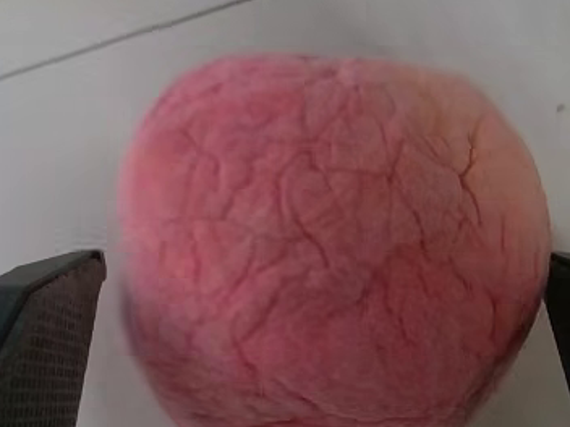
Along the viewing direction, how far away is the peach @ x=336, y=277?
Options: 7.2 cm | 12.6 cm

7.2 cm

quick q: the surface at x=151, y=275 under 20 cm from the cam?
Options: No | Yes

Yes

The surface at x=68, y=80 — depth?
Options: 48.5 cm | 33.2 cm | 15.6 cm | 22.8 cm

15.6 cm

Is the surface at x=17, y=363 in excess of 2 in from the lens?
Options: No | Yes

Yes

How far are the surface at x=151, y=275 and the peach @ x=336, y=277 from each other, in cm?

2.3 cm.

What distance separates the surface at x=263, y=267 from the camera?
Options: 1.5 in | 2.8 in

2.8 in

